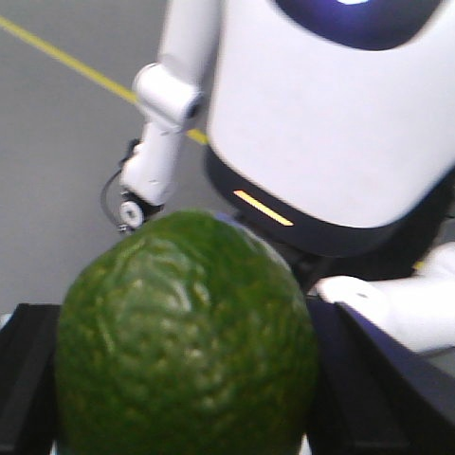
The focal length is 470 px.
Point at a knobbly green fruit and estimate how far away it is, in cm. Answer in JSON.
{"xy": [186, 355], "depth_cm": 8.2}
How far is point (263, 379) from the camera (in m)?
0.086
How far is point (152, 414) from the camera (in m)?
0.082
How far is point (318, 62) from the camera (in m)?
0.459
